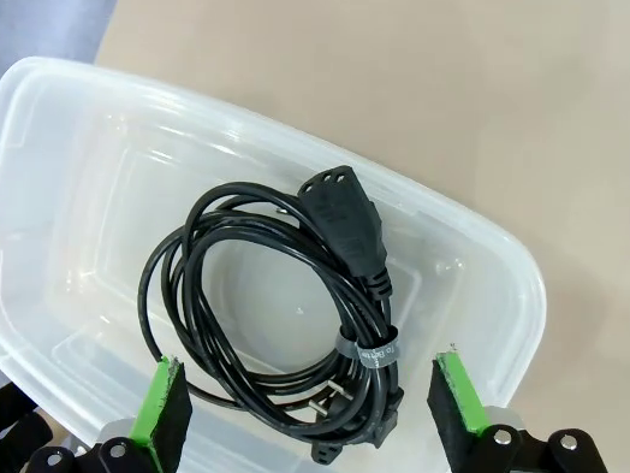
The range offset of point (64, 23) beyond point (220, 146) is 40 in.
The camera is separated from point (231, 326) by 12 in.
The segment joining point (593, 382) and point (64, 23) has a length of 72 in.
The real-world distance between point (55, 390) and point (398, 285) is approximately 10 in.
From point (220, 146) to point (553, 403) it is 12 in.
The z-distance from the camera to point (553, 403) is 11 in.
